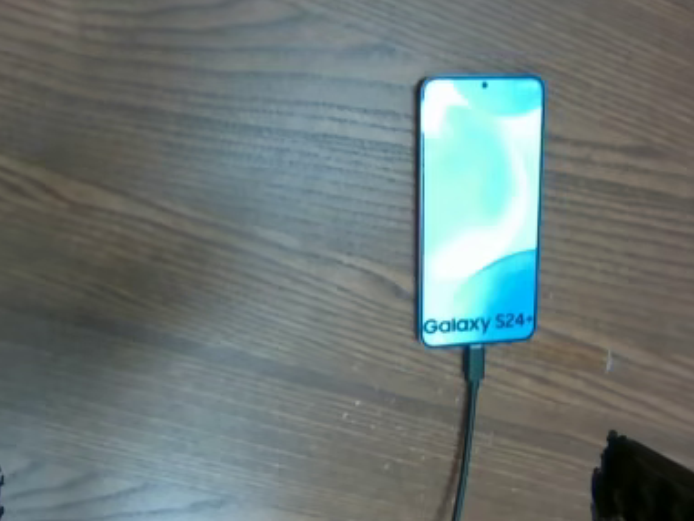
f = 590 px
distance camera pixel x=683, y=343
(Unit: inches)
I'd say 16.6 inches.
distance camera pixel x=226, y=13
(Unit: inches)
I'd say 12.2 inches.
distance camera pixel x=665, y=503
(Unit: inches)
I'd say 3.1 inches.
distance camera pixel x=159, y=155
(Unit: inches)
I'd say 12.2 inches.
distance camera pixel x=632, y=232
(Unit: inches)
I'd say 15.6 inches.
